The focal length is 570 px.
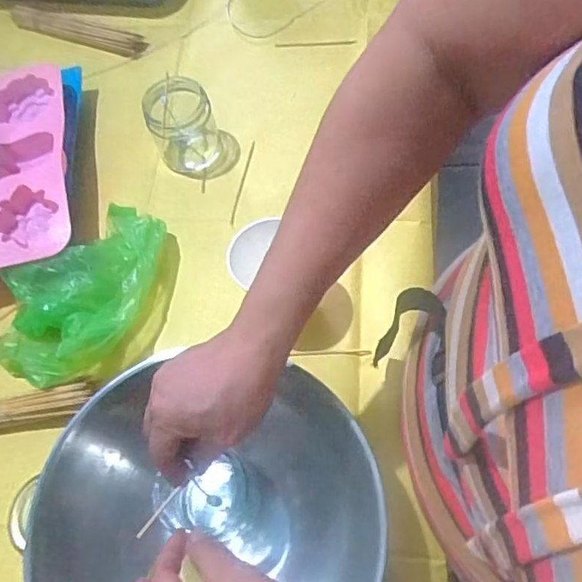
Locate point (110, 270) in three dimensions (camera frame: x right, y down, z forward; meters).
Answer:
(-0.177, -0.020, 0.552)

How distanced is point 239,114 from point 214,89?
0.144ft

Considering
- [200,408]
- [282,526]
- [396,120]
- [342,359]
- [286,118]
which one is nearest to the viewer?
[396,120]

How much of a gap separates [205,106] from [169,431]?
1.210 ft

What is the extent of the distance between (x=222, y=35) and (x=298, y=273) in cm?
51.7

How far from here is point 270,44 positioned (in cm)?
70.8

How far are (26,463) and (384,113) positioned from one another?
43.0 cm

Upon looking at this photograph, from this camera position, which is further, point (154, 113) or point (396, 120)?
point (154, 113)

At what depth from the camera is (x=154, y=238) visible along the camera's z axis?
0.553 metres

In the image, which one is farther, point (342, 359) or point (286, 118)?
point (286, 118)

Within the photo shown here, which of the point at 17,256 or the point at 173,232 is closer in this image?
the point at 17,256

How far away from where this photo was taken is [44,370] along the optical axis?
495 millimetres

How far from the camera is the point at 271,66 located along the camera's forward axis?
694mm

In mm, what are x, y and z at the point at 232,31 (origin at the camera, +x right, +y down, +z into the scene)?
(-74, -329, 711)

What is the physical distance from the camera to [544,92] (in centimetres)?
20.7

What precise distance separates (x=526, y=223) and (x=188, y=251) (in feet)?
1.397

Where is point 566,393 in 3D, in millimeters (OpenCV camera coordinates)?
(91, 34, 188)

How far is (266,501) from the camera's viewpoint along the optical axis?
18.89 inches

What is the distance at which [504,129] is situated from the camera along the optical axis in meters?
0.224

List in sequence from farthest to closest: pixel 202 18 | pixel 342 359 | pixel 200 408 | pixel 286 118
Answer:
pixel 202 18
pixel 286 118
pixel 342 359
pixel 200 408

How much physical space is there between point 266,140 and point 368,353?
0.282 metres

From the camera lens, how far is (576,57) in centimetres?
20.2

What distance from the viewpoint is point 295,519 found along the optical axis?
451mm
